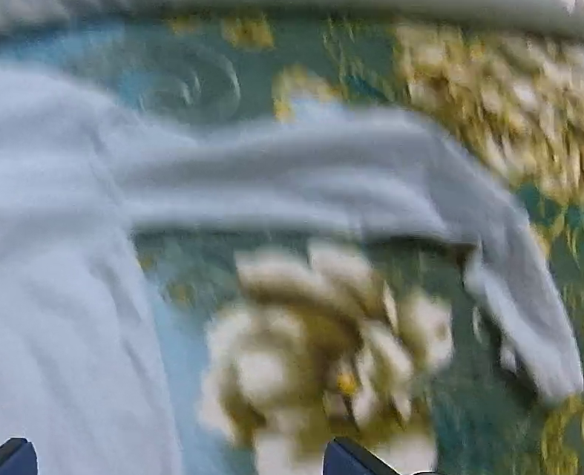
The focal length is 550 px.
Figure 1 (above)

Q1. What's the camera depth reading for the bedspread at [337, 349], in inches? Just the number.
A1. 12.5

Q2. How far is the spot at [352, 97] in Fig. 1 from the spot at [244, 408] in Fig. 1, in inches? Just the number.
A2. 10.4

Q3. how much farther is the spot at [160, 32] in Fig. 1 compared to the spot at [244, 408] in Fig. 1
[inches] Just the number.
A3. 5.6

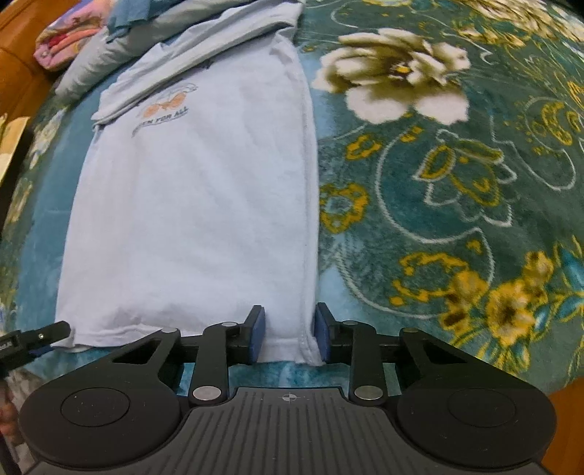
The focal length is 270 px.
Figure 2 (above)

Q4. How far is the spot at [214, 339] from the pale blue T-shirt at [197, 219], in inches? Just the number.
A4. 5.5

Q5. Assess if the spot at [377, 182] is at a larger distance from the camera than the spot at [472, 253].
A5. Yes

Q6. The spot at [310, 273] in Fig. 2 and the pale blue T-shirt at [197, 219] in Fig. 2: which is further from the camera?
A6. pale blue T-shirt at [197, 219] in Fig. 2

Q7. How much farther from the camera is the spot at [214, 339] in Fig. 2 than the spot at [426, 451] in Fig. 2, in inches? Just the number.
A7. 1.9

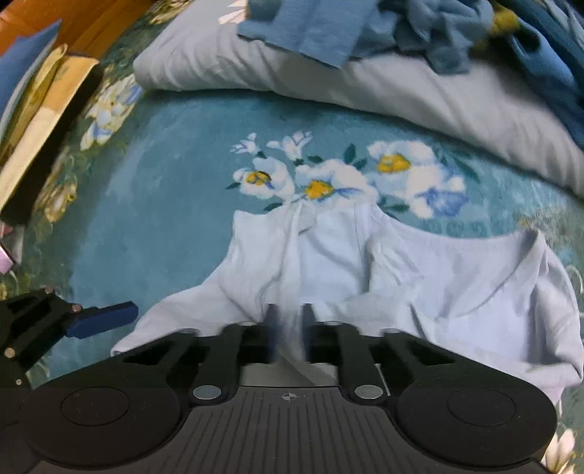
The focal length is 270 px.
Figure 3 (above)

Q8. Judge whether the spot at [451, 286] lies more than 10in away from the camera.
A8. No

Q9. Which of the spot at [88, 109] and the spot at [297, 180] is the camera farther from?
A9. spot at [88, 109]

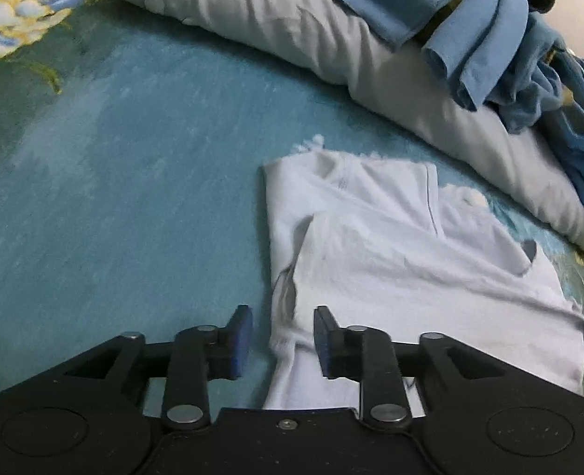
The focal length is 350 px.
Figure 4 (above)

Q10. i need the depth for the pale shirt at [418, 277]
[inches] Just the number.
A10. 9.8

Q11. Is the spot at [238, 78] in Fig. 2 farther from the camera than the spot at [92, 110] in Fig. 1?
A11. No

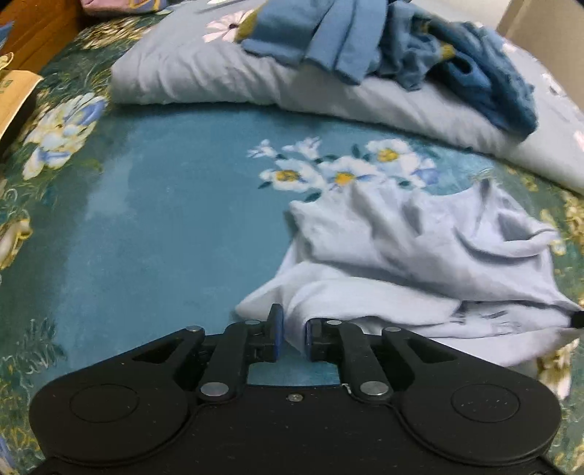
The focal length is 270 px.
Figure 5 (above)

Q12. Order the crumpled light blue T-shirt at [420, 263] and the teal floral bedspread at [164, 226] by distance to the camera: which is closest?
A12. crumpled light blue T-shirt

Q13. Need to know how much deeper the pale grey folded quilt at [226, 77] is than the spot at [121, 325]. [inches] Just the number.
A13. 3.0

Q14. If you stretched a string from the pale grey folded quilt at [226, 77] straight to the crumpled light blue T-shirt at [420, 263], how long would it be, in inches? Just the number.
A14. 12.0

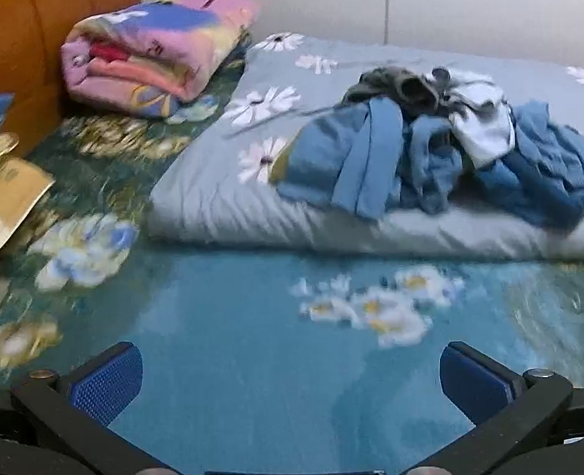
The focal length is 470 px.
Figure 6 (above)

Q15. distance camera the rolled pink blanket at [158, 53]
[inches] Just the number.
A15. 43.3

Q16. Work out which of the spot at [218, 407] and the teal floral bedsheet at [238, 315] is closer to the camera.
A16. spot at [218, 407]

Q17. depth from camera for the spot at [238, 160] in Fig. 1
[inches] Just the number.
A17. 13.4

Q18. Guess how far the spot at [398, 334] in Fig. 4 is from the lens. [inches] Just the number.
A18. 8.7

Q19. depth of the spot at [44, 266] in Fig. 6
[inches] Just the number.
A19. 27.1

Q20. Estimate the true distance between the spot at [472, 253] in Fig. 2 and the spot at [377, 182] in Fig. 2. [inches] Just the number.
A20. 3.1

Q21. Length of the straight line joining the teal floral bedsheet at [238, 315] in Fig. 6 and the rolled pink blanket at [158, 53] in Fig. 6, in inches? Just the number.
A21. 31.8

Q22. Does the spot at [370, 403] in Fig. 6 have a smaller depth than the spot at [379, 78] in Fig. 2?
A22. No

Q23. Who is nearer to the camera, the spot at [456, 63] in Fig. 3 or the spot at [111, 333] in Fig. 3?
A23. spot at [456, 63] in Fig. 3

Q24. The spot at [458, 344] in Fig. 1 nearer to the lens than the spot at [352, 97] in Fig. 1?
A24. Yes

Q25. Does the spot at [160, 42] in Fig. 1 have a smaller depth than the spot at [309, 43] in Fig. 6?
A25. Yes

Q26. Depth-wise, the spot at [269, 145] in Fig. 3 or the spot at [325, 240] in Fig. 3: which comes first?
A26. spot at [325, 240] in Fig. 3

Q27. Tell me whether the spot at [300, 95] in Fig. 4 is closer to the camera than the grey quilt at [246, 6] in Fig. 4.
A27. No

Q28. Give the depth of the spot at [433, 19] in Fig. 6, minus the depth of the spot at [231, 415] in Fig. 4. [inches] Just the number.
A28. 64.3

